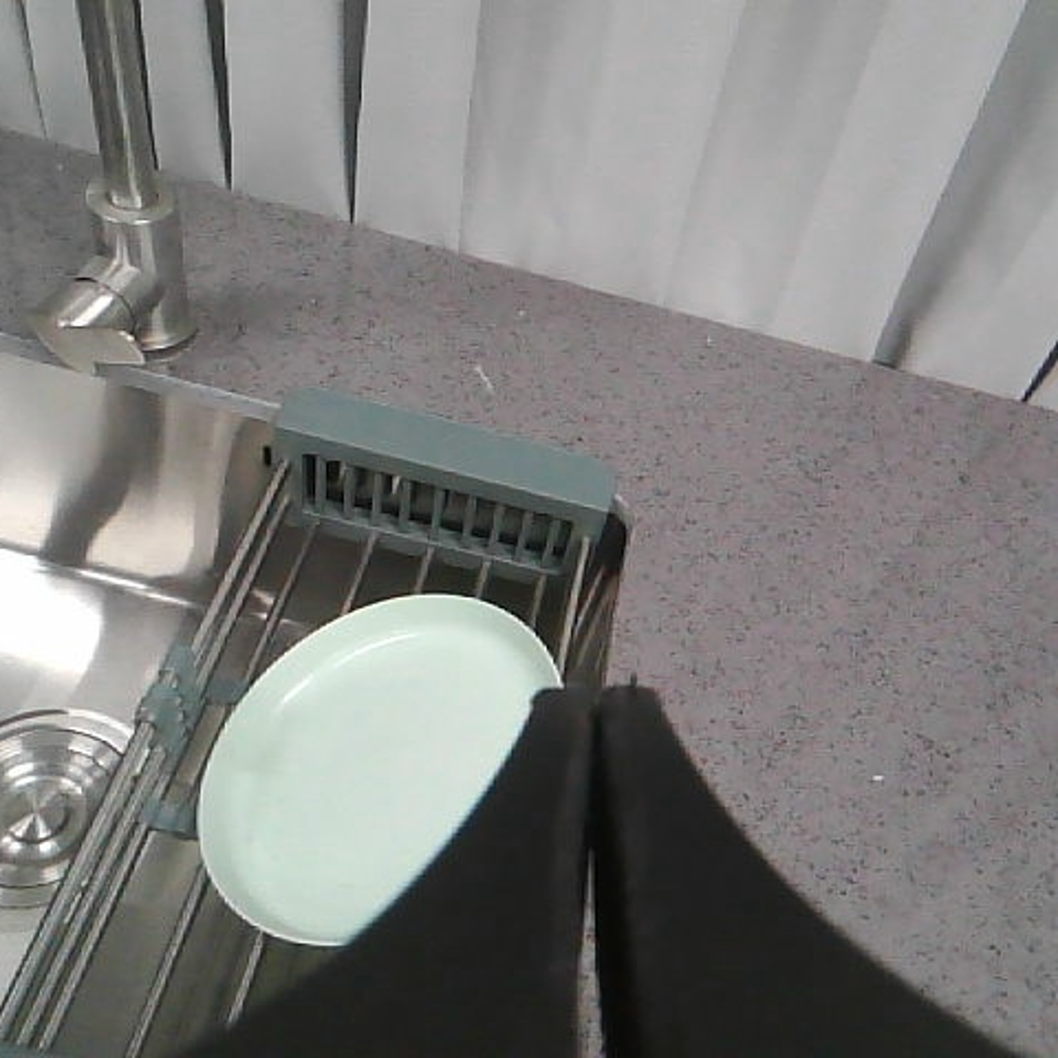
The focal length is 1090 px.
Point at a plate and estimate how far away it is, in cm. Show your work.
Position in the image: (360, 750)
Opposite edges: (239, 911), (471, 601)
Size in the image = √((471 - 239)² + (911 - 601)²) = 387 px
True size ≈ 17.6 cm
Depth = focal length · true size / size in the image = 1090 · 17.6 / 387 = 49.6 cm
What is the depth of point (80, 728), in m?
0.675
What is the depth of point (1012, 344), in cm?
70.3
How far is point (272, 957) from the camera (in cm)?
50.2
